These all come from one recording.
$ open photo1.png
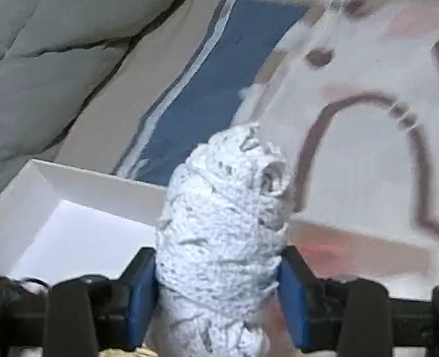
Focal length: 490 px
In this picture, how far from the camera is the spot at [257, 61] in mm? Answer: 433
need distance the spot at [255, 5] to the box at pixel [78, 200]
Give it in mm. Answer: 272
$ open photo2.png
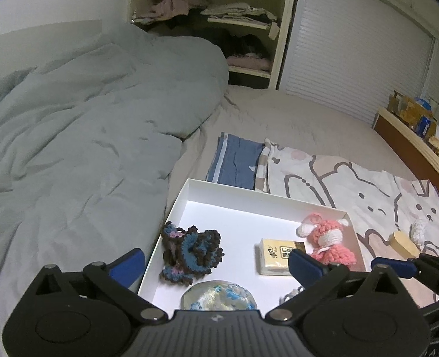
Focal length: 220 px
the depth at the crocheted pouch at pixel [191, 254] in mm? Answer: 256
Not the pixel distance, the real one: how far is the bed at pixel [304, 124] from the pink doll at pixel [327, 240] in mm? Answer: 593
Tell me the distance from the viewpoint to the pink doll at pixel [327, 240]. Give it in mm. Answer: 312
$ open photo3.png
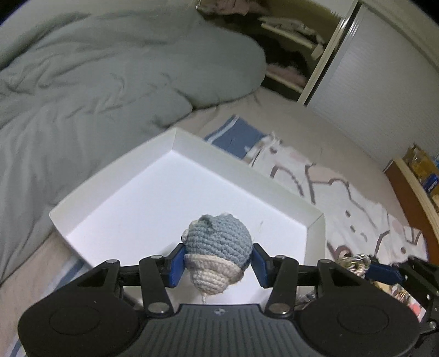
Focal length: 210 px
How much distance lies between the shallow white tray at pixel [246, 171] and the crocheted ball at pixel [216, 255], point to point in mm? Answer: 236
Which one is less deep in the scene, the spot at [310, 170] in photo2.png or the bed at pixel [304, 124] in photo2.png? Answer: spot at [310, 170] in photo2.png
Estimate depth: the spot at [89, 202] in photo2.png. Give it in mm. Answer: 245
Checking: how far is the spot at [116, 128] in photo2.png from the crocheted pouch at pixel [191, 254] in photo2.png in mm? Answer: 243
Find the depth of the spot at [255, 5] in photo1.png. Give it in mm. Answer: 495
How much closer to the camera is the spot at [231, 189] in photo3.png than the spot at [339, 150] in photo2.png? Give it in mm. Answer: 318
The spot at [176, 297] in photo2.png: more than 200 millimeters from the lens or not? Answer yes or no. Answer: Yes
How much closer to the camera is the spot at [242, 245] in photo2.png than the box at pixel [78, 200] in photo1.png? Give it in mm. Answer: 58
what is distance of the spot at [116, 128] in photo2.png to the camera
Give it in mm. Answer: 337
